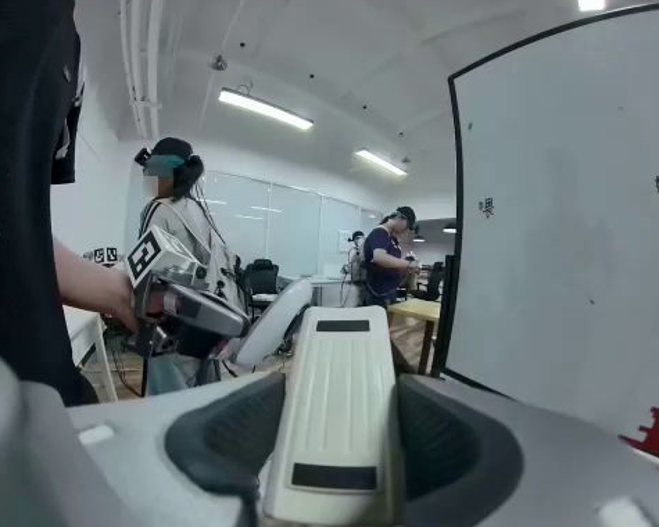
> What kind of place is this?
An indoor office or lab-like workspace
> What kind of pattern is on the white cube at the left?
Black-and-white square marker codes
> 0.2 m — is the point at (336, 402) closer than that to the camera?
Yes.
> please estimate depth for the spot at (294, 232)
Approximately 4.11 m.
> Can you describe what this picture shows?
A fisheye view of a bright room shows a cream ribbed object close up between dark gripper pads, with people wearing caps and head-mounted gear, a handheld device and a large whiteboard beyond it.
